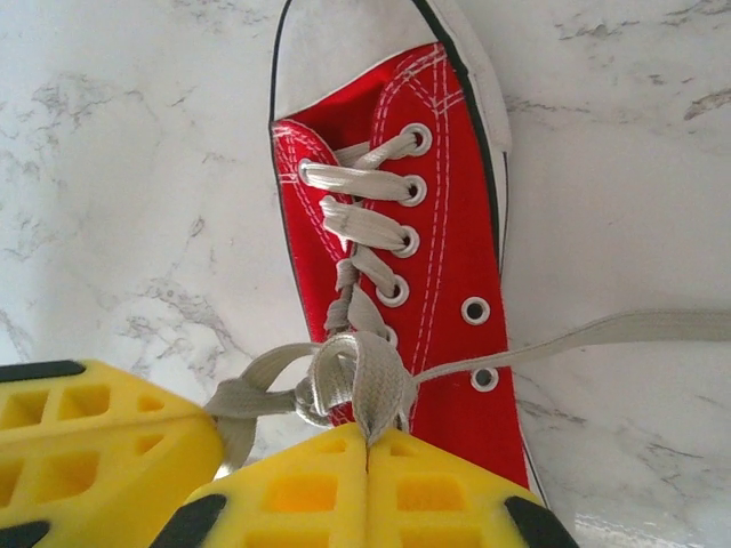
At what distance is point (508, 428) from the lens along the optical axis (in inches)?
5.15

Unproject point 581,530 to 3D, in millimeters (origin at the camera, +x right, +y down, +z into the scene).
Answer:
(75, 87, 153)

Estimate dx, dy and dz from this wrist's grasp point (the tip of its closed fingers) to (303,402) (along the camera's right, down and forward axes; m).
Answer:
(-0.017, -0.003, 0.024)

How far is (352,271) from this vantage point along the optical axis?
136 millimetres

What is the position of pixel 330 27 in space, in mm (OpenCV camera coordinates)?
(-11, -80, 143)

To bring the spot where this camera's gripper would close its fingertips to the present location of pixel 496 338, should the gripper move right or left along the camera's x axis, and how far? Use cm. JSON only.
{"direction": "right", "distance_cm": 3.8}

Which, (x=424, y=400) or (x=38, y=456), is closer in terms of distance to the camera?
(x=38, y=456)

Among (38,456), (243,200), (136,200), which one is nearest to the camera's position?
(38,456)

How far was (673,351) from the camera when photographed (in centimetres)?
13.8

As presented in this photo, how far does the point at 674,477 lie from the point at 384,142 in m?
0.14

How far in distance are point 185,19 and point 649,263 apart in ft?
0.83

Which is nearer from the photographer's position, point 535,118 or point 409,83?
point 409,83

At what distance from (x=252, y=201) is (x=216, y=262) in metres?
0.04

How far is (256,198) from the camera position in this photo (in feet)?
0.73

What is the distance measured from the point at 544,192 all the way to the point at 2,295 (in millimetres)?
418

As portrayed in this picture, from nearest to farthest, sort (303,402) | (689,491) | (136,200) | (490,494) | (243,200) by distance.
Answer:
1. (490,494)
2. (303,402)
3. (689,491)
4. (243,200)
5. (136,200)

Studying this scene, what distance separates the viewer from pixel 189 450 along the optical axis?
0.329 ft

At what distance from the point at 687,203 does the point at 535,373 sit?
72 mm

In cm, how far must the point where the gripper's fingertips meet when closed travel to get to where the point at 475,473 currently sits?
2.8

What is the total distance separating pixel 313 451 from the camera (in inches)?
3.10

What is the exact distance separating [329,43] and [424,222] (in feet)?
0.22

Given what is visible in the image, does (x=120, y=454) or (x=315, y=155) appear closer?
(x=120, y=454)

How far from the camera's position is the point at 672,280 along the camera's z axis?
0.14 metres

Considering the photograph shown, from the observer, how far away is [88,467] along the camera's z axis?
95 millimetres

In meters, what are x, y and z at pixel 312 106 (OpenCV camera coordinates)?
(-0.018, -0.058, 0.153)

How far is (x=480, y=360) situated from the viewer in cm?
13.1

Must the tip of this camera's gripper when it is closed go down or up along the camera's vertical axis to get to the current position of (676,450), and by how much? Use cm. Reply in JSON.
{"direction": "down", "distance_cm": 1.8}
